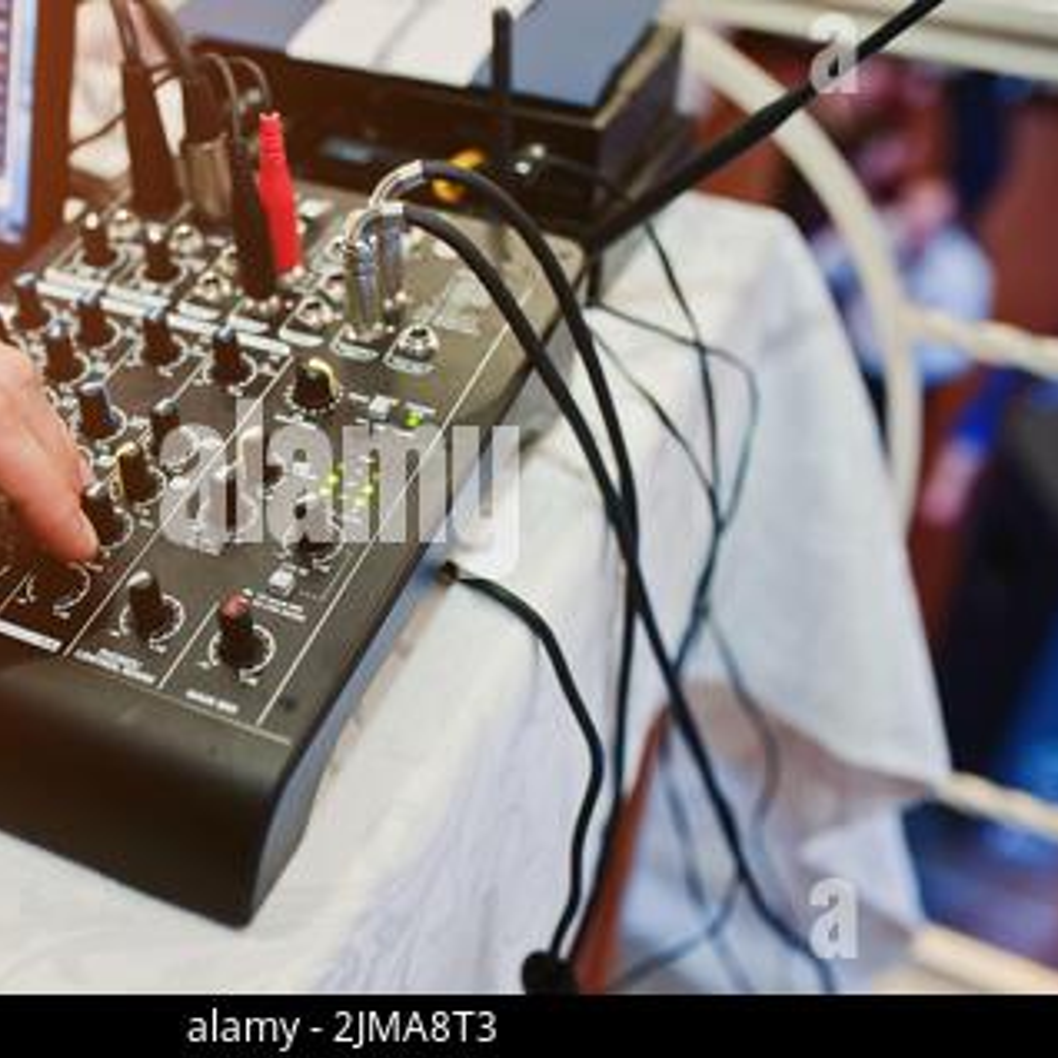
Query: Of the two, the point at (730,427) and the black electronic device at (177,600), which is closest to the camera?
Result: Comparing the point at (730,427) and the black electronic device at (177,600), the smaller distance from the camera belongs to the black electronic device at (177,600).
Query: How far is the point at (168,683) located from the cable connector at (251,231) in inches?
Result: The straight-line distance between the point at (168,683) and the cable connector at (251,231) is 6.7 inches.
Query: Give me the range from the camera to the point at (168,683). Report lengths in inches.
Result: The point at (168,683) sits 23.4 inches from the camera.
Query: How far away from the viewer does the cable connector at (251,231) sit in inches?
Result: The range from the camera to the cable connector at (251,231) is 27.3 inches.
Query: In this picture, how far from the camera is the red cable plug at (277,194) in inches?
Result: From the lens, the red cable plug at (277,194) is about 27.3 inches away.
